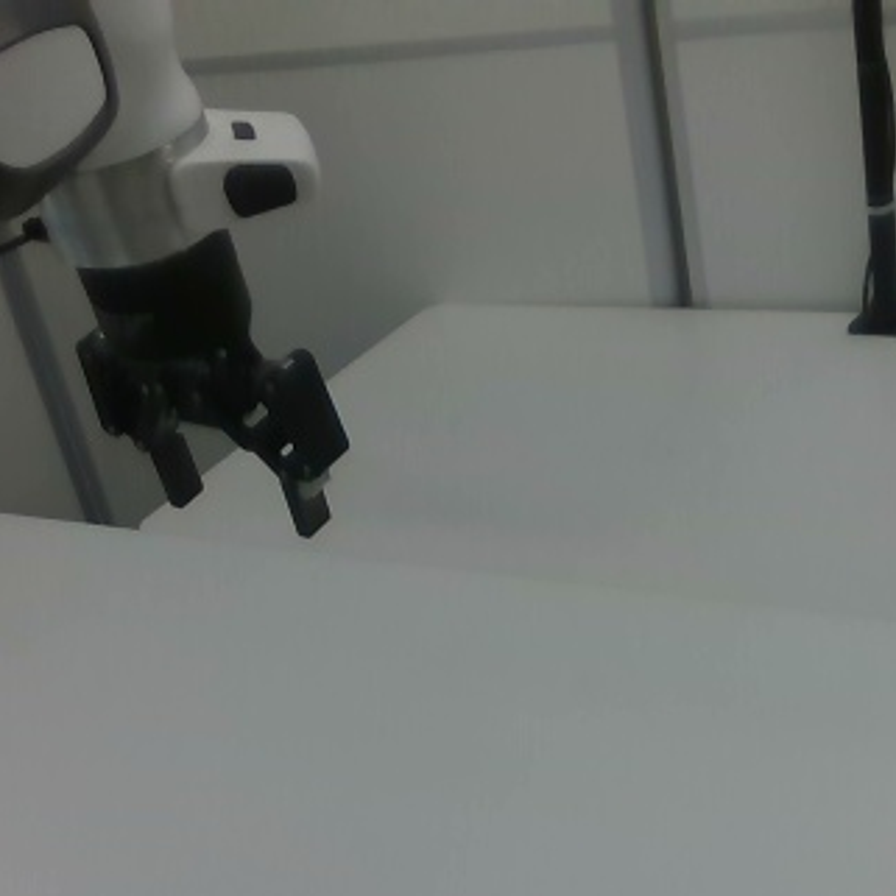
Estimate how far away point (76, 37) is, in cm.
68.8
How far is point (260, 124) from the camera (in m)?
0.807
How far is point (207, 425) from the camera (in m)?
0.874
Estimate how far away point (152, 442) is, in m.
0.908
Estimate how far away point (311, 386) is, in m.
0.837
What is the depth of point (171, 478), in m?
0.928
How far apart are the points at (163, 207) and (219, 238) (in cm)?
4.8
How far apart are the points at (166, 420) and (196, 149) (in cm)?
16.8
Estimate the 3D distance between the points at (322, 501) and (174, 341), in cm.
11.7
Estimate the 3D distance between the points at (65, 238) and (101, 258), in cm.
2.0
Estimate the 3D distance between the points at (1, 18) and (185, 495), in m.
0.320
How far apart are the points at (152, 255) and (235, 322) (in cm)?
6.1
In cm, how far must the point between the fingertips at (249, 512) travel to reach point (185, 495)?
4.3
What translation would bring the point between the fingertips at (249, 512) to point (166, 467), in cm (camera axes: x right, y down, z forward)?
-4.5, -2.4, -0.1
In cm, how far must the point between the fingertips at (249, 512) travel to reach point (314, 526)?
5.3
